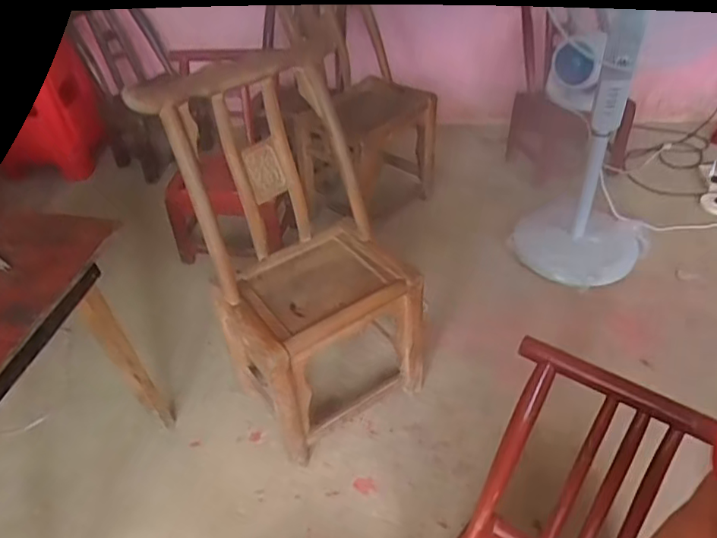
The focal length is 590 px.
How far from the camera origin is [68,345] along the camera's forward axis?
1.76 metres

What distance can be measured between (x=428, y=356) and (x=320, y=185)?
0.79 m

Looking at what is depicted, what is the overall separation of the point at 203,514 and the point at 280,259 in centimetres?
63.0

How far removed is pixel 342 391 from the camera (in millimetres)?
1655

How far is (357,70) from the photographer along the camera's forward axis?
77.99 inches

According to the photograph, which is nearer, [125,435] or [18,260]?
[18,260]

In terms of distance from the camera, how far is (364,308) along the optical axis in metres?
1.30

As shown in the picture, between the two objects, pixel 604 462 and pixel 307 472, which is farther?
pixel 307 472

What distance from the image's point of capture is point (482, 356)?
163.2 centimetres

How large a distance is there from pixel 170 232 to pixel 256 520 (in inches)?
37.30

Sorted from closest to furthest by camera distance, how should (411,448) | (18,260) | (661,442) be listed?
(661,442) → (18,260) → (411,448)

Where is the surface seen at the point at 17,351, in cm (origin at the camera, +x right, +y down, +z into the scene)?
(-56.1, 13.6, 97.2)

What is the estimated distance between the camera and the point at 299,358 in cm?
125.3

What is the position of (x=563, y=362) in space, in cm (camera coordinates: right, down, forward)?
(32.1, 14.6, 92.0)

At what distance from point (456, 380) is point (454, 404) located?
68 millimetres

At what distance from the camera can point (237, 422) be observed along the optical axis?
1560 millimetres

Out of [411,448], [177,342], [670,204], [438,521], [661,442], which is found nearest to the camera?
[661,442]

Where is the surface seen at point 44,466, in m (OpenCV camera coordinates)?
(-0.768, 0.482, 1.443)

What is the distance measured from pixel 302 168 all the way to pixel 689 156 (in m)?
1.73

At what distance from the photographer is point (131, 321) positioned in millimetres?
1866

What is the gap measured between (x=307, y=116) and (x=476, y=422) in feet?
3.27

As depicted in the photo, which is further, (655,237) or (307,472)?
(655,237)

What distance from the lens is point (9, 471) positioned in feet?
4.77
